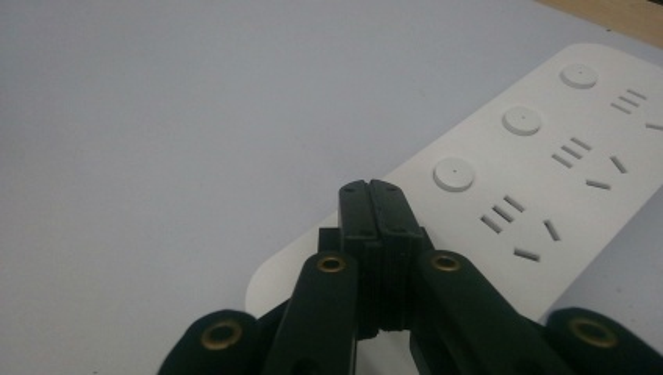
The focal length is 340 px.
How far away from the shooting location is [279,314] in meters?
0.068

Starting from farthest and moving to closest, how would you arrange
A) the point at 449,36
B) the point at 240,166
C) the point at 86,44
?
the point at 86,44 → the point at 449,36 → the point at 240,166

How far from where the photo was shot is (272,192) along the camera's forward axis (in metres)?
0.171

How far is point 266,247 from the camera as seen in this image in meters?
0.154

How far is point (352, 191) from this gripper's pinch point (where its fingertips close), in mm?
11

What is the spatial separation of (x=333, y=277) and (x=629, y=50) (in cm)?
26.3

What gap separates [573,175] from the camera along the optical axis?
0.127 m

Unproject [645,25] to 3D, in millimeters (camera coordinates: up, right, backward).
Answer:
(122, 237, -256)

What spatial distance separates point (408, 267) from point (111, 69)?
0.262 meters

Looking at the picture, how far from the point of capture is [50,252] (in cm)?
15.9

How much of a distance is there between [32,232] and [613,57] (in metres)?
0.297

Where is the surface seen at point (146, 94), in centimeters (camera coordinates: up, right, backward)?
(6.1, -12.2, -22.3)

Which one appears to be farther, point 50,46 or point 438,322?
point 50,46

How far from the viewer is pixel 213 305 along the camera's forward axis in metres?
0.140

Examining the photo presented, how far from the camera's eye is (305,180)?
17.4 cm

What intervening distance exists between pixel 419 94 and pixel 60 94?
0.239 m

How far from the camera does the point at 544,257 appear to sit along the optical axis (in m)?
0.110

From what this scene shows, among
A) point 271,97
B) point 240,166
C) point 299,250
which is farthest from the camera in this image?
point 271,97

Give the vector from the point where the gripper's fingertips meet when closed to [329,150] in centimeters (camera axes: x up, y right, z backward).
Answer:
(2.6, -1.0, -7.2)

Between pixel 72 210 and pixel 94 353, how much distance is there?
0.078 metres

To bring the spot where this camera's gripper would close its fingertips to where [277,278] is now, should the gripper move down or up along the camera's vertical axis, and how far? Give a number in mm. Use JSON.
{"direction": "down", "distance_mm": 18}

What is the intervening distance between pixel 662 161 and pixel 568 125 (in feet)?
0.109

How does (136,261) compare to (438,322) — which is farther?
(136,261)

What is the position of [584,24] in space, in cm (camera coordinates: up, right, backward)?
(11.4, 17.7, -23.6)

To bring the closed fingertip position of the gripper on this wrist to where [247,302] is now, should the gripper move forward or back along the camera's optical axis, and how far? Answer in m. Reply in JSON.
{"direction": "back", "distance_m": 0.026}

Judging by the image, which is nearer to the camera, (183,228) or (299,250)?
(299,250)

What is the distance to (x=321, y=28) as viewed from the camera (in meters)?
0.255
